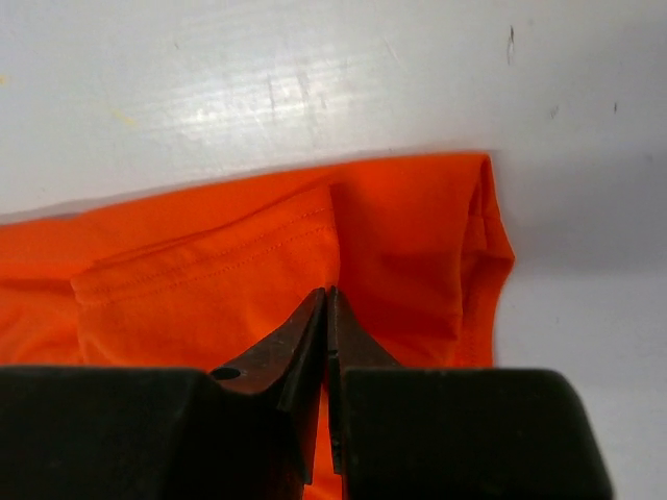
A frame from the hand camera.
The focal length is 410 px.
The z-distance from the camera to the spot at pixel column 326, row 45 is 160 mm.
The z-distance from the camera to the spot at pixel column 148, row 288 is 205 mm.
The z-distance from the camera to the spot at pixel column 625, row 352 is 172 mm.
